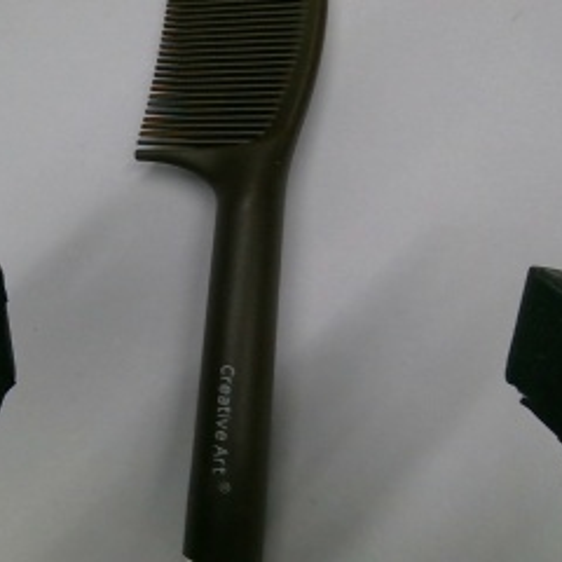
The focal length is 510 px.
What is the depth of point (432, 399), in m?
0.133
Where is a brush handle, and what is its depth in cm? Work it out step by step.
Location: (225, 504)
Endpoints: (205, 364), (273, 368)
Size in the image = sqrt((273 - 205)^2 + (368 - 364)^2) = 68 px
True size ≈ 1.7 cm
Distance = focal length * true size / size in the image = 510 * 1.7 / 68 = 12.8 cm
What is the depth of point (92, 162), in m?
0.155
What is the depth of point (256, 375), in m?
0.125
